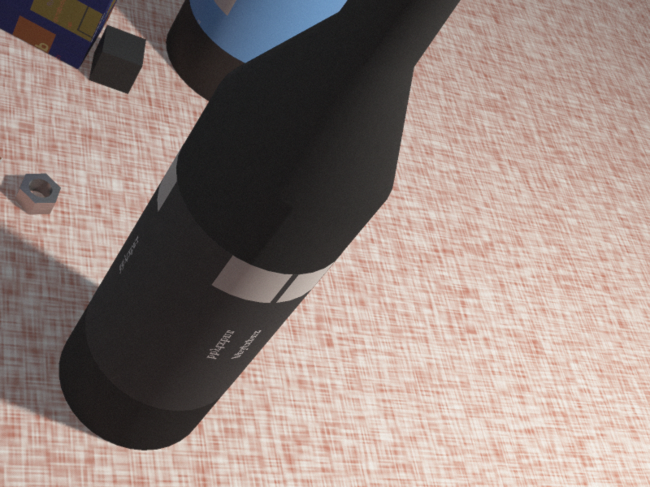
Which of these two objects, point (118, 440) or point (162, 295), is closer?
point (162, 295)

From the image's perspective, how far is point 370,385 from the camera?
59.7cm

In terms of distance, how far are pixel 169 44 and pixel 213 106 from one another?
31.0 centimetres

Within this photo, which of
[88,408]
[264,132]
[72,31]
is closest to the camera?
[264,132]

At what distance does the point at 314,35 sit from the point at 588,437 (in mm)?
387

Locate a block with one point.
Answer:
[118, 59]

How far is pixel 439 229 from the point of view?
2.324ft

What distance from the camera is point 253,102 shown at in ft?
1.222

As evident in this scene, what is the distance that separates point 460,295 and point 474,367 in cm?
5.4

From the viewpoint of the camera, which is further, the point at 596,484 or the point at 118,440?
the point at 596,484

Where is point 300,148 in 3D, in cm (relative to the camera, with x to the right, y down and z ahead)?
(-0.8, -3.2, 36.7)

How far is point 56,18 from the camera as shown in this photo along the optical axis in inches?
24.03

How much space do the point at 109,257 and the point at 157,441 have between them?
0.111 meters

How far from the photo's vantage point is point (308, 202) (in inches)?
14.75

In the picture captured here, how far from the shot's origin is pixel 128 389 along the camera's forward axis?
1.536 feet

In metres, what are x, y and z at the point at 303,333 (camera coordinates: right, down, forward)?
(-0.012, 0.050, 0.597)

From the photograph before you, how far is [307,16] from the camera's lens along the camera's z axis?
0.625m

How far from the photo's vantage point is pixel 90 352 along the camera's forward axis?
1.560 ft
